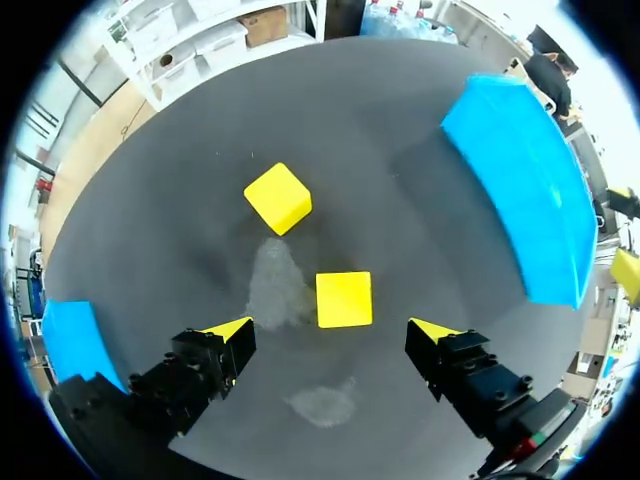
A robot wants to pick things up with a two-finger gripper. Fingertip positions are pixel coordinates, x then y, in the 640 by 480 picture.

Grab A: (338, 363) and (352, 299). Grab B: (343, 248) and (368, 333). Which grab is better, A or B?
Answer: B

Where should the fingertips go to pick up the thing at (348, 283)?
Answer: [[299, 297], [378, 294]]

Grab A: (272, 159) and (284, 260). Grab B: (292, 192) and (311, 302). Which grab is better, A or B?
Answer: A

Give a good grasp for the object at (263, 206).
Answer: [[251, 230], [311, 182]]

